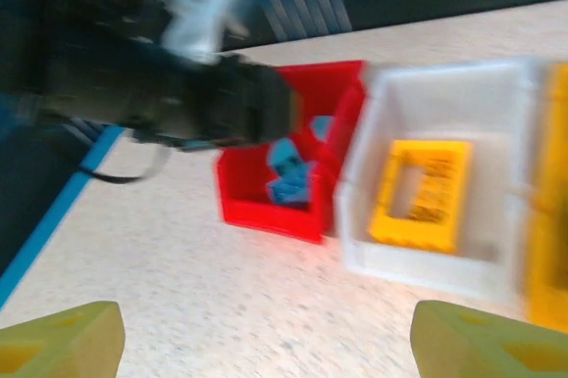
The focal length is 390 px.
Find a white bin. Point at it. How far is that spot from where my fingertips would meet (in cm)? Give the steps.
Where the fingertips would meet: pixel (266, 320), depth ~ 9.3 cm
White bin: pixel (482, 103), depth ~ 33.0 cm
Forward = object depth - fingertip depth = 33.0 - 9.3 = 23.7 cm
Right of the fingertips ~ 19.1 cm
Down from the fingertips ~ -10.0 cm
Distance = sqrt(forward**2 + right**2 + down**2) = sqrt(23.7**2 + 19.1**2 + (-10.0)**2) = 32.0 cm
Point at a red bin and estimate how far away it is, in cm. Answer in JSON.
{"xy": [330, 88], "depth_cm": 41.4}
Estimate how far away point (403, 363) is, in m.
0.28
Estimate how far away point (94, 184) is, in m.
0.63
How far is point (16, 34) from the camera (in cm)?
16.7
